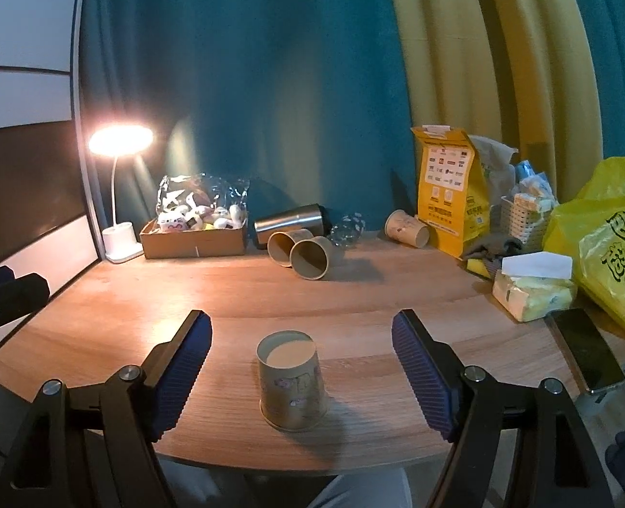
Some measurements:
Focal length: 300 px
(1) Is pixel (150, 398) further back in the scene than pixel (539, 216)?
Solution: nope
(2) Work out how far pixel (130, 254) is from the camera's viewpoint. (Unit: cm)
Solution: Maybe 63.4 cm.
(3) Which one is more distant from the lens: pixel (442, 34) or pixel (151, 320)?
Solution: Pixel (442, 34), I'd say.
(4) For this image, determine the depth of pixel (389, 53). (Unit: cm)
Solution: That's 57.9 cm.
